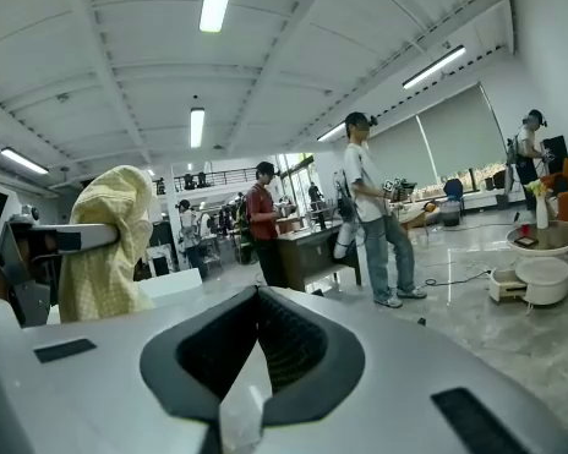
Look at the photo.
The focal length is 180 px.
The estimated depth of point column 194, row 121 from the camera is 2.140 meters.
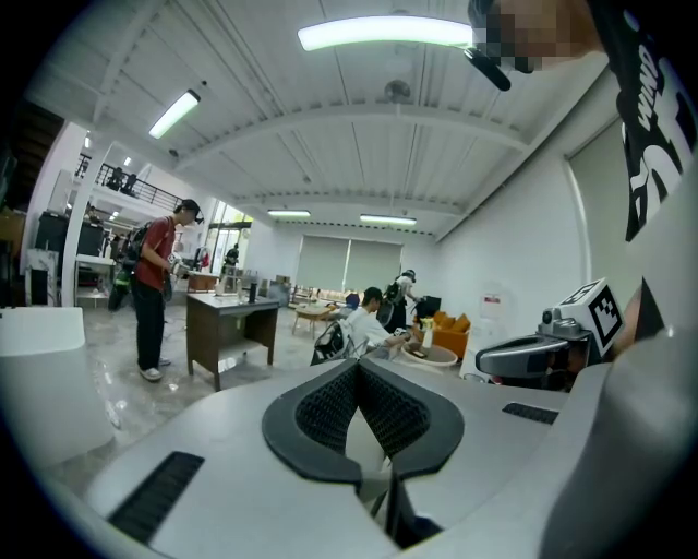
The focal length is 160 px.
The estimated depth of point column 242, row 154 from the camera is 1.991 meters.
